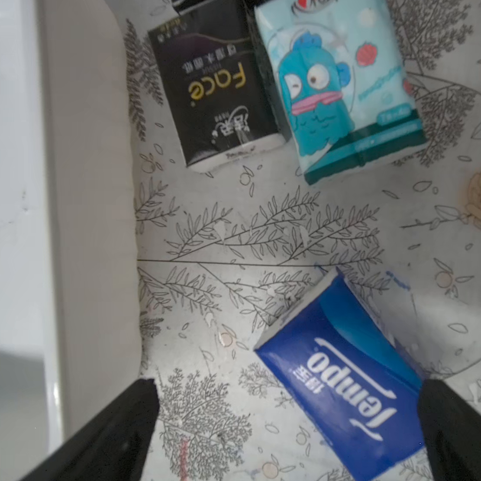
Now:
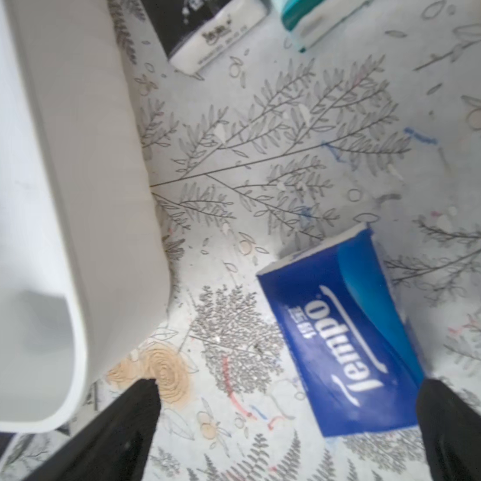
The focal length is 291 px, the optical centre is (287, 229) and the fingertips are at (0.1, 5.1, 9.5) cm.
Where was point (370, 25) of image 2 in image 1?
[371, 181]
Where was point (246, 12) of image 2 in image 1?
[269, 143]
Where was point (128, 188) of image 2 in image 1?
[117, 251]
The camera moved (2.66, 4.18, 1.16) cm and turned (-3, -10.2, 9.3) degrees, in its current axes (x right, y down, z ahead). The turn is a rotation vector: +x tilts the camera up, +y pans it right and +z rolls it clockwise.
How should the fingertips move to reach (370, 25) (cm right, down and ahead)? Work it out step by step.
In image 1: (371, 181)
Lens distortion: small, but non-square pixels can throw off triangulation
Depth ≈ 12.3 cm
Right of the camera ≈ 3.5 cm
Down from the camera ≈ -8.0 cm
From the fingertips = (right, down, depth) - fingertips = (3.5, -8.0, 12.3) - (0.1, 5.1, 9.5) = (3.4, -13.1, 2.8) cm
Between the fingers? no
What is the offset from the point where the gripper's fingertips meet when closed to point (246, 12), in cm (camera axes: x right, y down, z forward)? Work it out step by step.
In image 1: (269, 143)
Lens distortion: small
Corrected for the turn = (269, 143) rotated by (3, 10.2, -9.3) degrees = (306, 126)
Disparity in y = 126 - 12 = 114 px
Pixels from centre = 126 - 229 = -103 px
Depth = (focal length × move down - pixels from centre × move ahead) / disparity = (291 × 4.18 - (-103) × 1.16) / 114 = (1216.38 - (-119.48)) / 114 = 1335.86 / 114 = 11.7 cm
Right of the camera ≈ -1.7 cm
Down from the camera ≈ -8.1 cm
From the fingertips = (right, down, depth) - fingertips = (-1.7, -8.1, 11.7) - (0.1, 5.1, 9.5) = (-1.8, -13.2, 2.2) cm
Between the fingers? no
